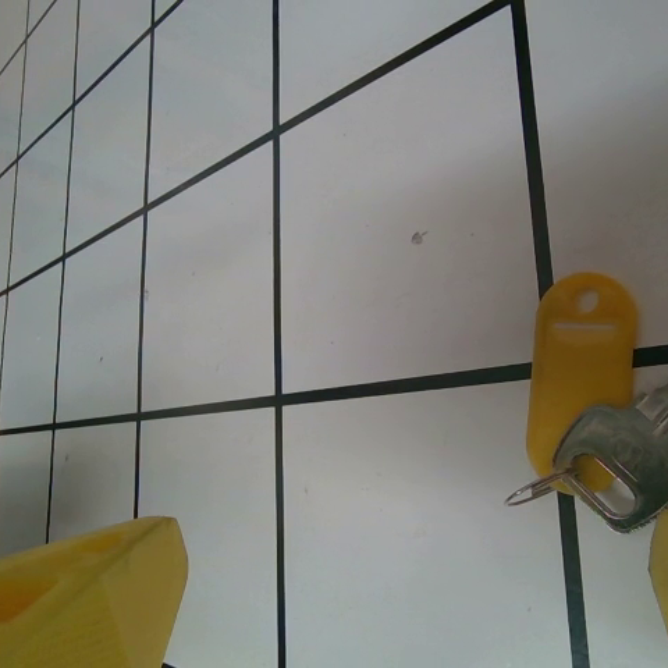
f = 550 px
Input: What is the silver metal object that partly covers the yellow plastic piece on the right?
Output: The silver metal object is a key.
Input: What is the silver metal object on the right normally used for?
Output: Opening and closing a lock
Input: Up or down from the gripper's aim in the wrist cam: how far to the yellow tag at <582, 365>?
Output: up by 1.4cm
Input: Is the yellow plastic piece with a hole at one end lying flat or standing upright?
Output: The yellow plastic piece is lying flat.
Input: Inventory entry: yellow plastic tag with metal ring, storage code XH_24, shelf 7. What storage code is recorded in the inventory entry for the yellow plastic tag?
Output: The recorded storage code is XH_24.
